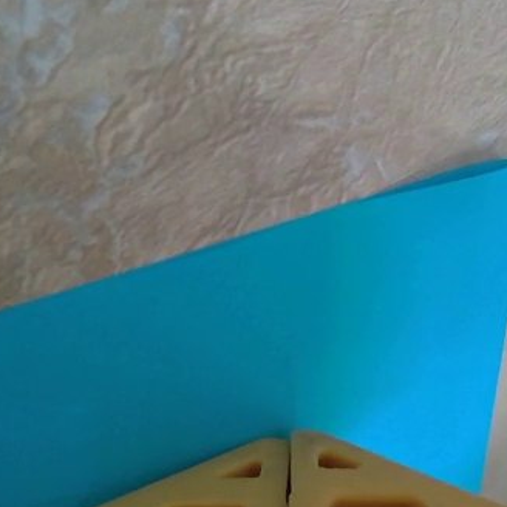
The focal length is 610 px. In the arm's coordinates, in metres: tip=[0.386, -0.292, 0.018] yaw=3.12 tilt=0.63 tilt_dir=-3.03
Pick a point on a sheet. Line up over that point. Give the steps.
Sheet: pixel (257, 337)
Going straight down, the gripper lands at: (285, 458)
Error right in the image ~ -0.006 m
Error up in the image ~ 0.024 m
Image right, in the arm's axes = (cos(yaw), sin(yaw)) = (cos(3.12), sin(3.12)) = (-1.000, 0.022)
Image up, in the arm's axes = (-sin(yaw), cos(yaw)) = (-0.022, -1.000)
Move = error right * image right + error up * image up = -0.006 * (-1.000, 0.022) + 0.024 * (-0.022, -1.000) = (0.005, -0.024) m
New position = tip + move = (0.386, -0.292) + (0.005, -0.024) = (0.391, -0.316) m
Distance to move = sqrt(0.005**2 + (-0.024)**2) = 0.025 m
Lined up before moving (within 0.02 m)? 0.025 >= 0.02, so no
